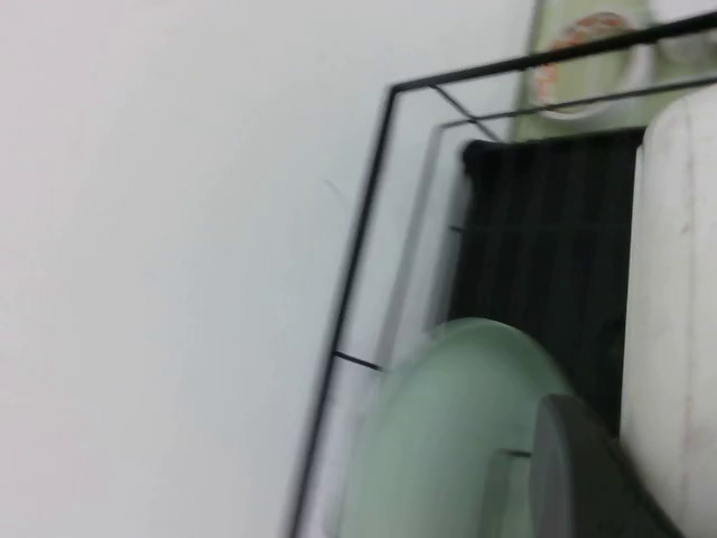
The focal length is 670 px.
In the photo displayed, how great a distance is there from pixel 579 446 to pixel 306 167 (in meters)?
0.398

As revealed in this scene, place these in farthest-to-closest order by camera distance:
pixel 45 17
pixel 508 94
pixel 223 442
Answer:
1. pixel 508 94
2. pixel 223 442
3. pixel 45 17

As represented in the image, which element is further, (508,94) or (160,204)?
(508,94)

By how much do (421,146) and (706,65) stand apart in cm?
21.0

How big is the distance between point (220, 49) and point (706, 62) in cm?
33.3

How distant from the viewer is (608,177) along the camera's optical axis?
0.456 meters

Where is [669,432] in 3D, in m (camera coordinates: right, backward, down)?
(0.050, -0.108, 0.024)

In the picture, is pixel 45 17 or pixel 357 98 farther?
pixel 357 98

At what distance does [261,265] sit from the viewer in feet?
1.469

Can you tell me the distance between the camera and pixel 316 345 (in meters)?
0.483

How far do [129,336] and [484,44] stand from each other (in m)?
0.409

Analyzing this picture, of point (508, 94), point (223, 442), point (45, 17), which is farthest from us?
point (508, 94)

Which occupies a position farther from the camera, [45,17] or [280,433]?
[280,433]

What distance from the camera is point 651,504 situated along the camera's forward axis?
0.080 meters

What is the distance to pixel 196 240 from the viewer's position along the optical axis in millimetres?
413

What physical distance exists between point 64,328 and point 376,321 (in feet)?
0.781

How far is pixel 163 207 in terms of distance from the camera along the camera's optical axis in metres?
0.397

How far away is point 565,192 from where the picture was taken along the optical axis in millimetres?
478

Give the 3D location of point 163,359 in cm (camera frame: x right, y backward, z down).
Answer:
(-11.3, -40.0, 4.8)

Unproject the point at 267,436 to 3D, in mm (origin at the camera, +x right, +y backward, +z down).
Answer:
(-59, -455, 106)

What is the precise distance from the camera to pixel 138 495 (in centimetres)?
39.1

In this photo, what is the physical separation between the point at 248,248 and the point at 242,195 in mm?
34

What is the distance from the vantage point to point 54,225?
13.96 inches
